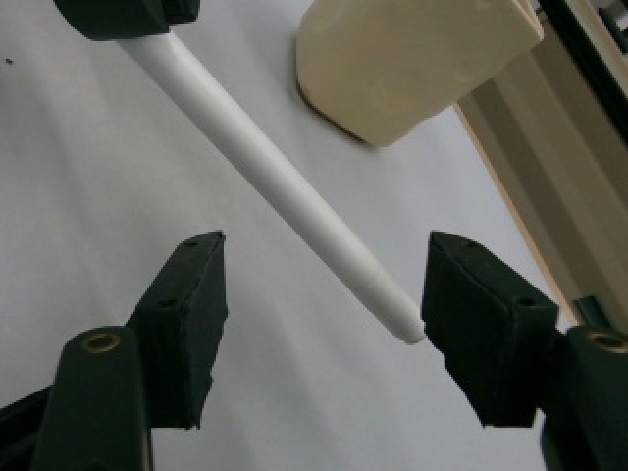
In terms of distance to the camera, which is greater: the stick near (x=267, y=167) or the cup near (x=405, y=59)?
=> the cup
